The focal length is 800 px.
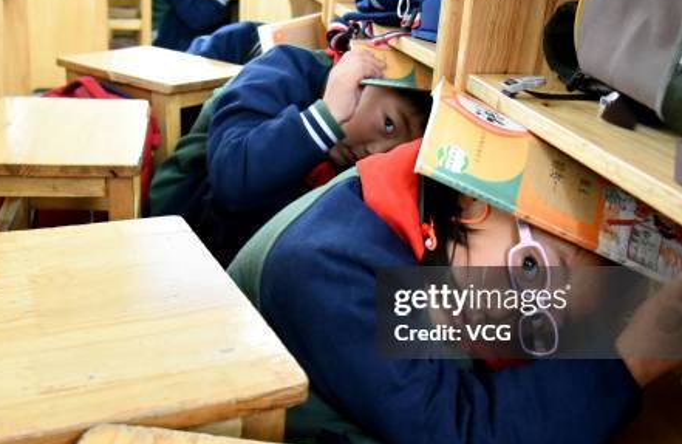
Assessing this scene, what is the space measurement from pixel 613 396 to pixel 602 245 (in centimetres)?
18

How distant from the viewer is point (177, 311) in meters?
0.89

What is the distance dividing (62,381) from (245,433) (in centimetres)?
19

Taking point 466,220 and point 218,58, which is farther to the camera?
point 218,58

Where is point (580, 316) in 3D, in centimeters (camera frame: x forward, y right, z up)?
(103, 30, -12)

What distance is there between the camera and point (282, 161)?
152 cm

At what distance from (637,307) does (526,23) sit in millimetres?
394

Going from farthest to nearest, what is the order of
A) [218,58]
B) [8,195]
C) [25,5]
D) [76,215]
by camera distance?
[25,5] > [218,58] > [76,215] > [8,195]

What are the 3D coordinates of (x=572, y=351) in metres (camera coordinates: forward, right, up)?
(0.98, 0.28, -0.15)

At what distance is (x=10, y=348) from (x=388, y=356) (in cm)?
42

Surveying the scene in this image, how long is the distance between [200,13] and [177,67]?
1472 millimetres

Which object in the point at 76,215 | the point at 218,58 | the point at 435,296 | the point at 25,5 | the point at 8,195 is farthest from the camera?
the point at 25,5

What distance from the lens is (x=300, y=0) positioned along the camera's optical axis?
2.67m

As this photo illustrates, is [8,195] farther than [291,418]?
Yes

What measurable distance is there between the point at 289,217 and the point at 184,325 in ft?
0.79

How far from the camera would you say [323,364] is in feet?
3.17

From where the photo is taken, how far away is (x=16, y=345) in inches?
31.3

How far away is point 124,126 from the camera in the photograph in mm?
1658

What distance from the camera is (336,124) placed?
1497 millimetres

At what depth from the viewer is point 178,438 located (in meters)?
0.71

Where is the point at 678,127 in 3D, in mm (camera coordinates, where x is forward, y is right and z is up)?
(710, 290, 82)

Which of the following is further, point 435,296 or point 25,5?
point 25,5

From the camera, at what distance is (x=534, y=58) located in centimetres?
111
